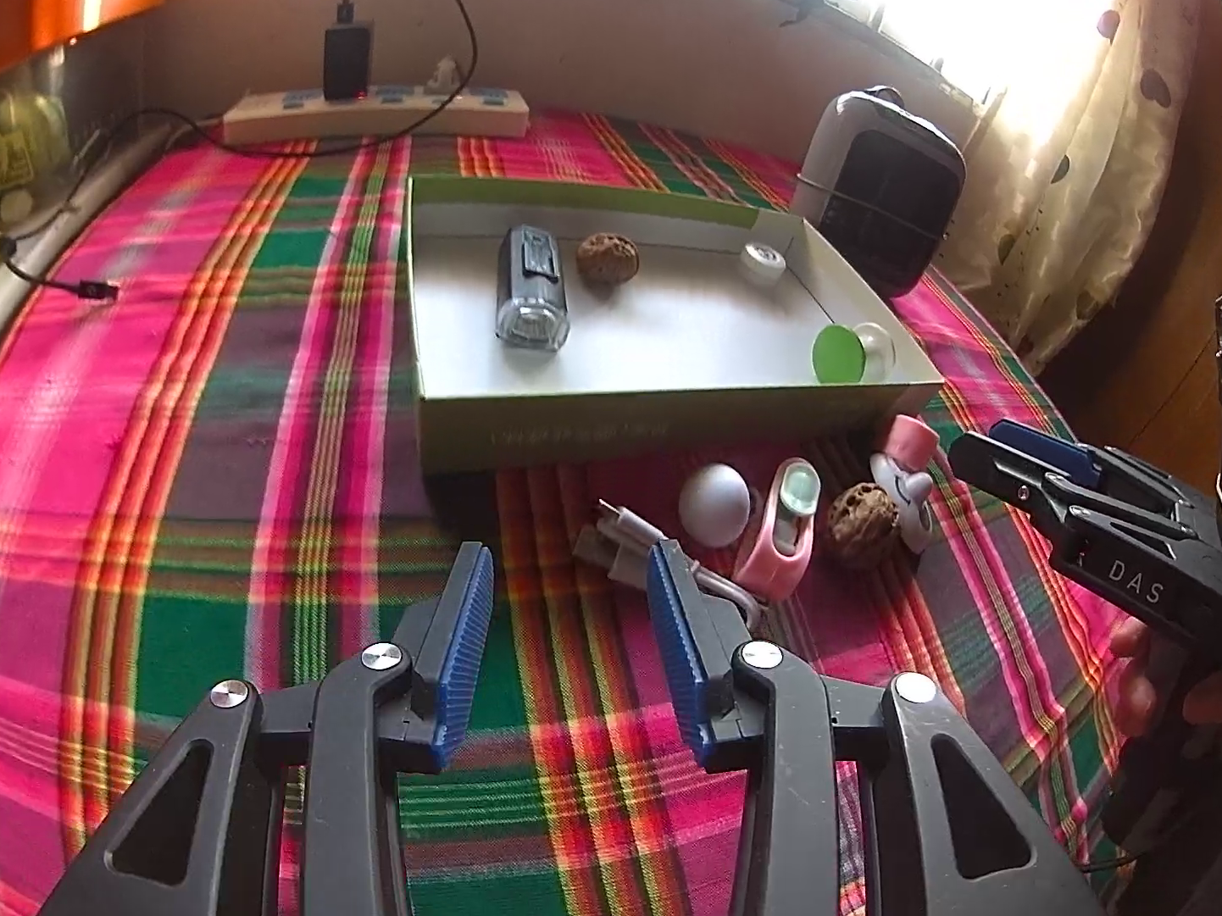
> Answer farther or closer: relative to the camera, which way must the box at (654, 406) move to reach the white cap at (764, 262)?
farther
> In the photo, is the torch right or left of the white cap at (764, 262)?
left
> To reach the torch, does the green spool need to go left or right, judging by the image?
left
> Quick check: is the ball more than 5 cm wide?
no
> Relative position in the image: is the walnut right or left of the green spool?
left
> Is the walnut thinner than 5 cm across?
yes
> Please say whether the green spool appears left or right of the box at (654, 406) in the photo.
right
